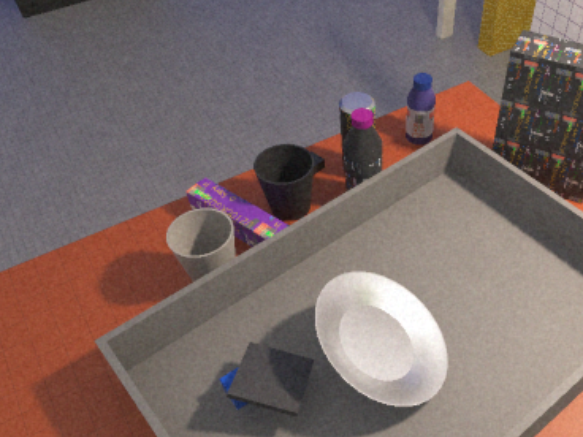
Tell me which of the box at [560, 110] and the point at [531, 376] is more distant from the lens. The box at [560, 110].
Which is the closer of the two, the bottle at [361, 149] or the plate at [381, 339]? The plate.
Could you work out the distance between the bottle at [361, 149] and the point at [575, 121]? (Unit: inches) About 11.8 in.
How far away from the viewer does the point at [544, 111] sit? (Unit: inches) About 32.7 in.
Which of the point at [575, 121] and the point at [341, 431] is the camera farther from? The point at [575, 121].
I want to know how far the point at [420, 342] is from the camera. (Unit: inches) About 29.7 in.
